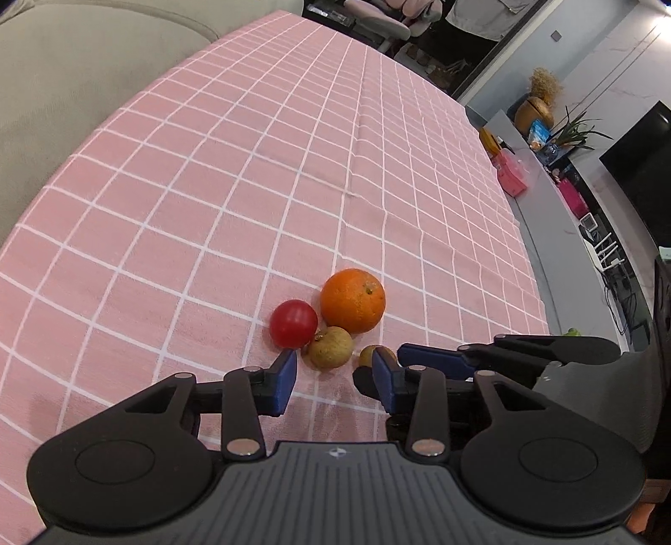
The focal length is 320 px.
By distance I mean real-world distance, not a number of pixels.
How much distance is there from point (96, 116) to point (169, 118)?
0.275 feet

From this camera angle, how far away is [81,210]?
0.537 ft

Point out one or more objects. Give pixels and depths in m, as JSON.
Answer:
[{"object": "small red fruit", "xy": [293, 324], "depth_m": 0.179}, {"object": "pink checked tablecloth", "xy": [251, 189], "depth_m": 0.246}]

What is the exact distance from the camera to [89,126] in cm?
20.5

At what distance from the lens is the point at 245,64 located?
0.359 metres

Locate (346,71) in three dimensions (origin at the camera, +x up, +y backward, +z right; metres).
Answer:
(0.372, -0.497, 0.019)

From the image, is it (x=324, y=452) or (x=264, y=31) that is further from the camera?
(x=264, y=31)

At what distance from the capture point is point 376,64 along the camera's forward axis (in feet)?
2.072

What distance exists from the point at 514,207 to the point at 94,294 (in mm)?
2112

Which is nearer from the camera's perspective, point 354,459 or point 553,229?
point 354,459

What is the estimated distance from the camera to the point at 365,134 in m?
0.382

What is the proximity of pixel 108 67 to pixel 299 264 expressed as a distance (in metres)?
0.355

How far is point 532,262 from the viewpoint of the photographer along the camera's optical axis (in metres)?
1.466

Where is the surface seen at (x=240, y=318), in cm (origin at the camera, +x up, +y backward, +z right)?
(-2.9, -18.8, -5.9)

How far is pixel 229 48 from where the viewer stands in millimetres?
371

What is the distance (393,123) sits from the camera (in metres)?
0.456

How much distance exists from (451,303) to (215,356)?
22.3cm

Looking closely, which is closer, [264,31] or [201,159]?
[201,159]
